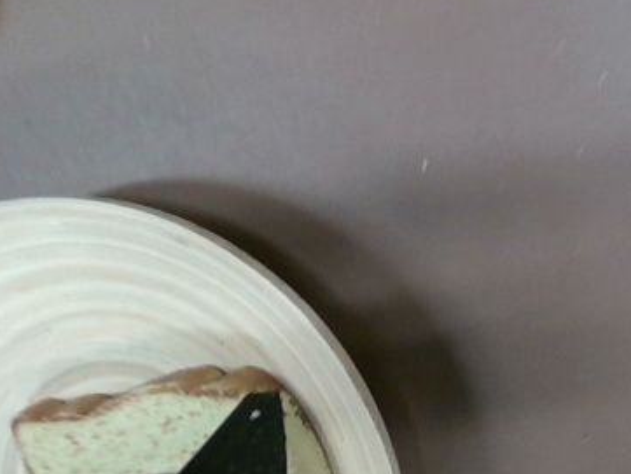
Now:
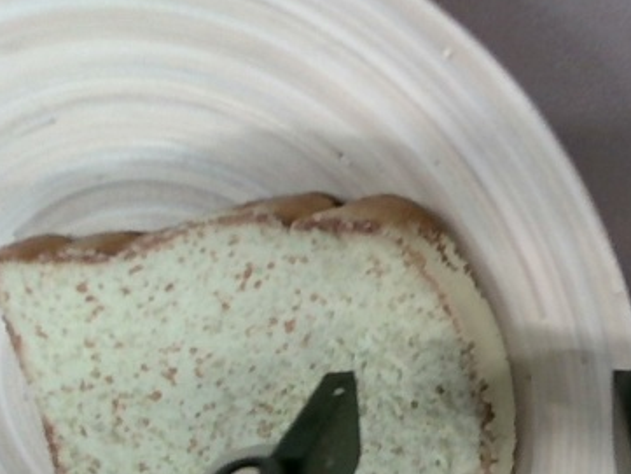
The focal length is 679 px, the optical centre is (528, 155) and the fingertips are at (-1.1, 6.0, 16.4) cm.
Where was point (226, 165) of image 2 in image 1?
[156, 350]
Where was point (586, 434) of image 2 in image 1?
out of view
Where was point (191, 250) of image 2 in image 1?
[133, 410]
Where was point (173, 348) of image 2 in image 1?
[126, 471]
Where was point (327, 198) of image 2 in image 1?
[217, 369]
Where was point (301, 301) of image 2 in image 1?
[199, 440]
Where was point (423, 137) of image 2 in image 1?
[264, 334]
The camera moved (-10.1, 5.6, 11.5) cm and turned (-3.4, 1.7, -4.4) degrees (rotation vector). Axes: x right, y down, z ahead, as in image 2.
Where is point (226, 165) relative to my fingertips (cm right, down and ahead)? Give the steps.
Match in image 1: (156, 350)
Lens distortion: small
Without the rotation = (156, 350) rotated by (3.4, -1.7, 4.4) degrees = (122, 280)
Shift in y = 280 - 165 = 115 px
Pixels from centre = 280 - 155 = 125 px
Depth = (focal length * move down - pixels from centre * move ahead) / shift = (679 * 5.6 - 125 * 11.5) / 115 = (3802.4 - 1437.5) / 115 = 2364.9 / 115 = 20.6 cm
Right of the camera = (x - centre x) * depth / focal length = (226 - 528) * 20.6 / 679 = -9.2 cm
Down from the camera = (y - centre y) * depth / focal length = (165 - 155) * 20.6 / 679 = 0.3 cm
Offset = (right, down, depth) - fingertips = (-9.2, 0.3, 20.6) - (-1.1, 6.0, 16.4) = (-8.1, -5.7, 4.2) cm
If I closed now, would that point be between the fingertips? no
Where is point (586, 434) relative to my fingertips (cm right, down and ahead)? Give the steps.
Match in image 1: out of view, so can't triangulate
Depth by eye: about 17.8 cm
Right of the camera = (x - centre x) * depth / focal length = (586 - 528) * 17.8 / 679 = 1.5 cm
Down from the camera = (y - centre y) * depth / focal length = (434 - 155) * 17.8 / 679 = 7.3 cm
Offset = (right, down, depth) - fingertips = (1.5, 7.3, 17.8) - (-1.1, 6.0, 16.4) = (2.6, 1.3, 1.4) cm
If I closed now, would that point be between the fingertips? maybe
